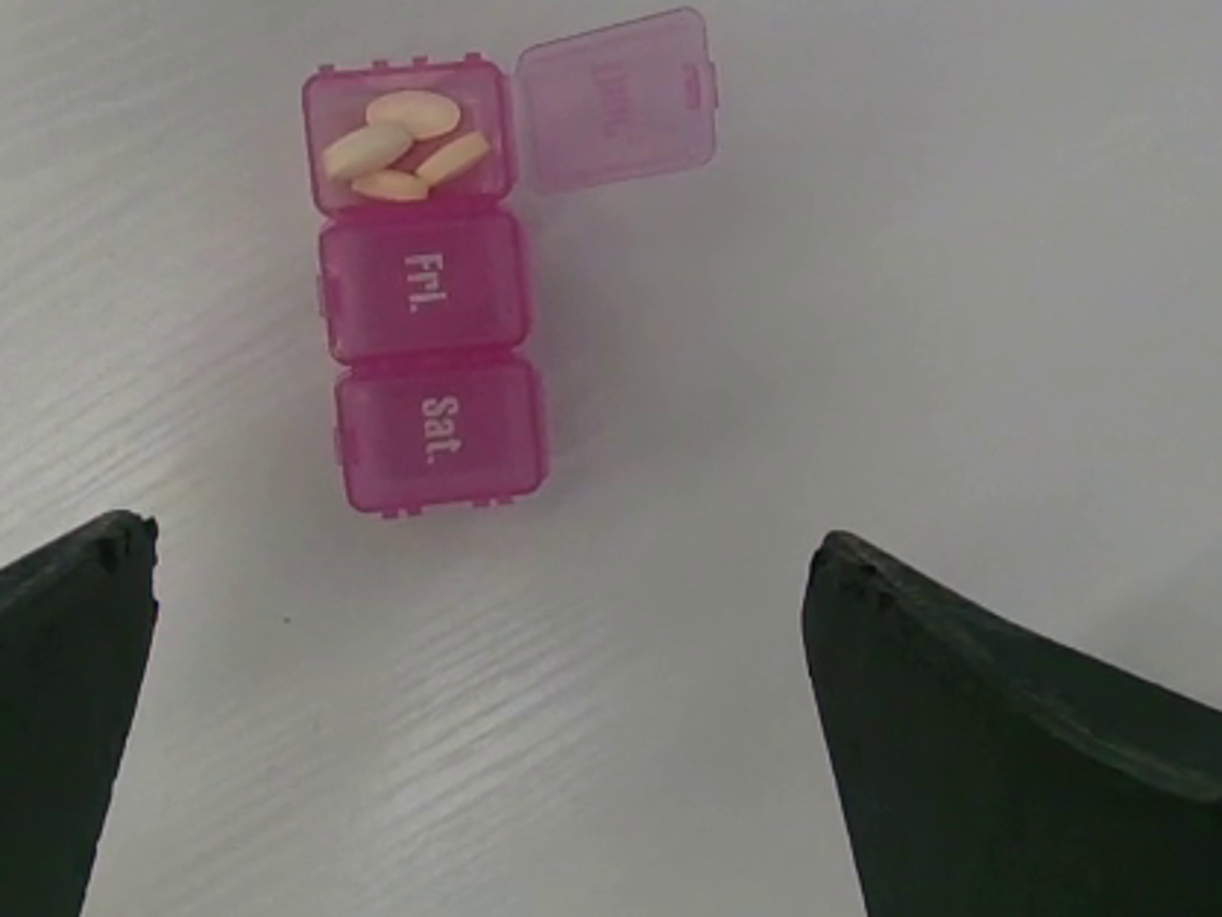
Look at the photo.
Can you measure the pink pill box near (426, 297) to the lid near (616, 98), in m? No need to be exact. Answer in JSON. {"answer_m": 0.05}
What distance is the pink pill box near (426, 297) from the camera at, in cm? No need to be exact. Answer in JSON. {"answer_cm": 22}
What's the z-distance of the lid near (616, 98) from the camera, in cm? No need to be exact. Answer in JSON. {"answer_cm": 21}
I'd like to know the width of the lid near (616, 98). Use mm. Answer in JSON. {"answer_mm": 37}
